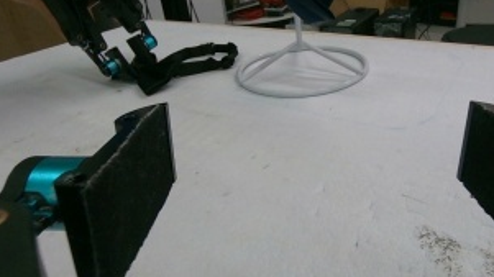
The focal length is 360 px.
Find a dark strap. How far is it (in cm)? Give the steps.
Pixel: (155, 72)
Opposite edges: (138, 80), (237, 50)
Size in pixels = √((237 − 138)² + (80 − 50)²) = 103 px
Real size ≈ 11.6 cm
Depth = focal length × real size / size in pixels = 360 × 11.6 / 103 = 40.5 cm
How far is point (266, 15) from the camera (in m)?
2.968
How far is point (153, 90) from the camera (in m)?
0.356
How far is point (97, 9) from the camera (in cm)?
37.8
